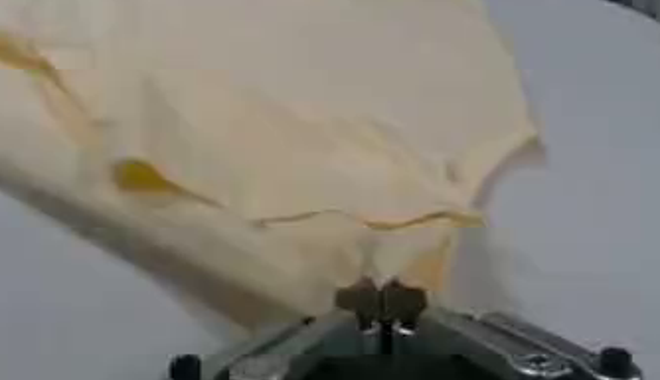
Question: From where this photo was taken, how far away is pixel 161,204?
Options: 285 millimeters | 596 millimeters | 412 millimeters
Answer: 285 millimeters

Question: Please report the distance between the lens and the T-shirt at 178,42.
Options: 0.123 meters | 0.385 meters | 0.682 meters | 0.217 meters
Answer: 0.385 meters

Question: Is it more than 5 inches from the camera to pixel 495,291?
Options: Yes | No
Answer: Yes

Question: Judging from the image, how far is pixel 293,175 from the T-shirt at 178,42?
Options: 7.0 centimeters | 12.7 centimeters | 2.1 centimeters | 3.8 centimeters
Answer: 12.7 centimeters

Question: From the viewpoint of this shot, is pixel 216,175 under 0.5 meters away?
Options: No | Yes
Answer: Yes

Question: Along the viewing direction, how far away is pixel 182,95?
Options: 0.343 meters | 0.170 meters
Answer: 0.343 meters

